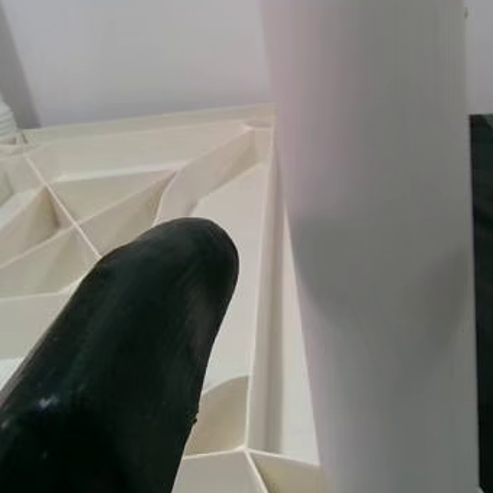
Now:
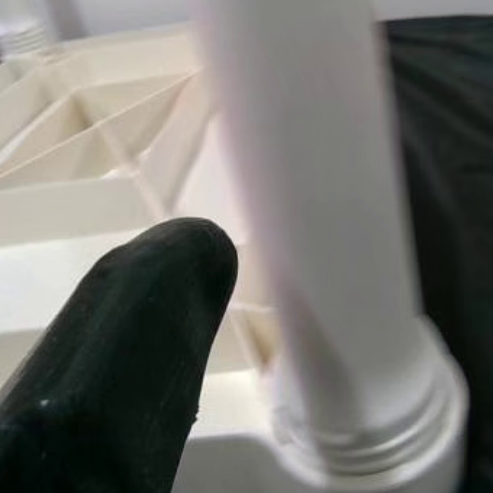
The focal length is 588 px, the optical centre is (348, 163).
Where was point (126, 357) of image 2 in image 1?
on the gripper
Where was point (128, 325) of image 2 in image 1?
on the gripper
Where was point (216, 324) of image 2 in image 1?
on the gripper
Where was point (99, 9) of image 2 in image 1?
[72, 100]
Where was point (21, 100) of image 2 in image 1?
out of view
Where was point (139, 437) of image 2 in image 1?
on the gripper
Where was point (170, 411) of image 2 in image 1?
on the gripper
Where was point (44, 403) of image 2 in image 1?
on the gripper
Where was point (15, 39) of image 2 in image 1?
out of view
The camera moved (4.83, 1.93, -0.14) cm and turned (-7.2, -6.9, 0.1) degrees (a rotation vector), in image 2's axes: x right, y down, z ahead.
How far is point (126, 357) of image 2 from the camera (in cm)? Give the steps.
Same point in image 1: it moves with the camera, so can't triangulate
Depth ≈ 6.5 cm
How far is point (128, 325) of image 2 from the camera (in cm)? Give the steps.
Same point in image 1: it moves with the camera, so can't triangulate
Depth ≈ 6.7 cm
